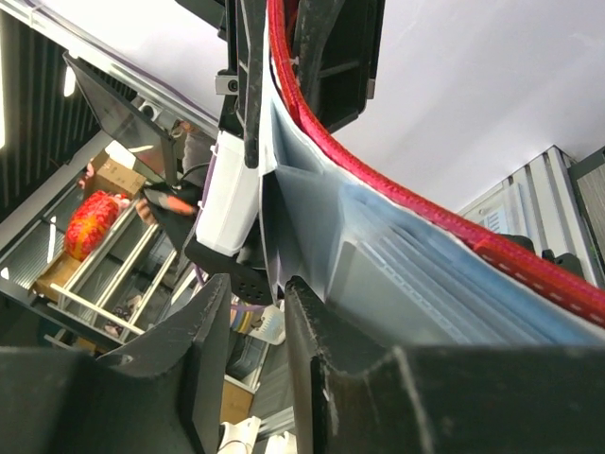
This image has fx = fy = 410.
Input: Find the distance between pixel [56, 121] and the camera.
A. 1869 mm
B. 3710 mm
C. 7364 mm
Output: B
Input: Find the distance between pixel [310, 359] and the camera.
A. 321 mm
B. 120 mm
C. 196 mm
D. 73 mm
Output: D
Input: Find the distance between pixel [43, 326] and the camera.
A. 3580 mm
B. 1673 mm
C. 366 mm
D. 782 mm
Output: A
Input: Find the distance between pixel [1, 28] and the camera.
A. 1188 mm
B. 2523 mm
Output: B
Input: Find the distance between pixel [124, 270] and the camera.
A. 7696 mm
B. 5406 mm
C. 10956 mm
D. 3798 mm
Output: D
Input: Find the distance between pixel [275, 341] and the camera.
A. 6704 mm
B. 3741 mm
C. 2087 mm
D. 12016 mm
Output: B
